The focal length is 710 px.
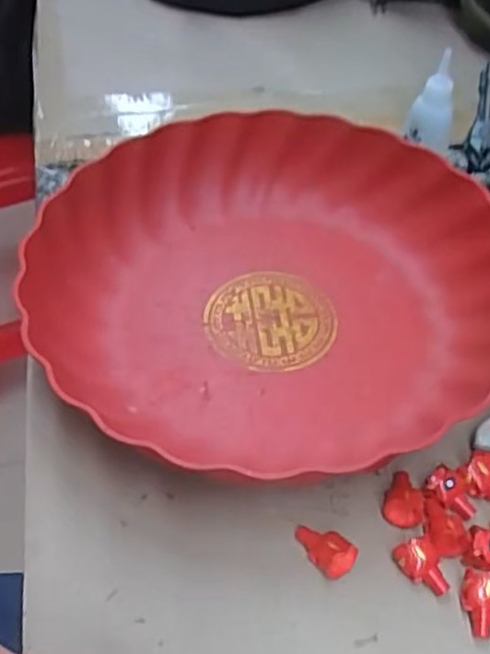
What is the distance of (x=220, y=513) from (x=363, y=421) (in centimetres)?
8.6

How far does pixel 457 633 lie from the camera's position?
0.935 feet

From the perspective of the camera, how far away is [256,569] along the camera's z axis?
0.300 m

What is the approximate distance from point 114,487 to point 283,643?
0.100 metres

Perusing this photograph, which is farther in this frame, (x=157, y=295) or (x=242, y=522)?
(x=157, y=295)

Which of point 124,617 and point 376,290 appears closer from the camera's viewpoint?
point 124,617

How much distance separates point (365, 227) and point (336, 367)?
0.343 ft

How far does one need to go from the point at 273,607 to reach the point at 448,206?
24.2 centimetres

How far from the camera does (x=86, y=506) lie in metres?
0.312

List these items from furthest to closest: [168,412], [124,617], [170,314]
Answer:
[170,314], [168,412], [124,617]

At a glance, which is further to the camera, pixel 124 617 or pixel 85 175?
pixel 85 175

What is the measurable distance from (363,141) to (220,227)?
0.321 ft

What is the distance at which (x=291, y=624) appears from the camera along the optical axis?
11.20 inches

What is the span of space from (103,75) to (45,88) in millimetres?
56

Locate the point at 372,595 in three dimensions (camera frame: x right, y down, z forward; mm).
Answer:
(54, 113, 293)

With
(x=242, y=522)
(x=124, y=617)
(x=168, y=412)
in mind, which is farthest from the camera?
(x=168, y=412)

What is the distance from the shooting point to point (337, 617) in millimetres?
286

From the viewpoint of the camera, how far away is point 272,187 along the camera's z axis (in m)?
0.443

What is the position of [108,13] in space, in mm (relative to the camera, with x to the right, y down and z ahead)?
(-108, -247, 579)

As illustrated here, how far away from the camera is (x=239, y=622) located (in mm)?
284

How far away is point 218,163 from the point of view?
438mm

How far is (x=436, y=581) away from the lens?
0.292 meters

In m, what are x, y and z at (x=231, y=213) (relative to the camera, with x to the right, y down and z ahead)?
(-0.008, -0.069, 0.441)
